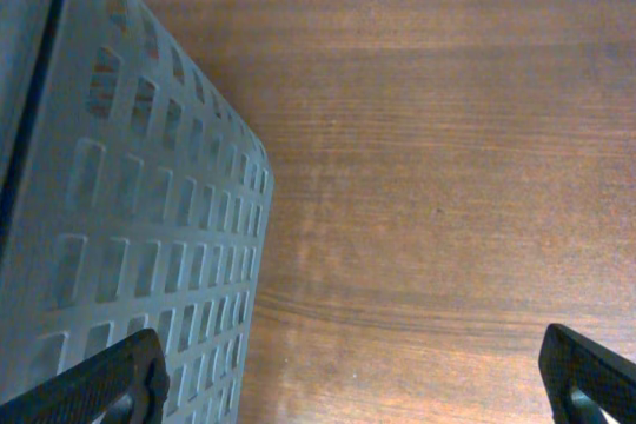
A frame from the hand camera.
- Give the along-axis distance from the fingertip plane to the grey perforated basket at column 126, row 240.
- 7.6cm
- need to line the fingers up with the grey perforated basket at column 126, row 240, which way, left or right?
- left
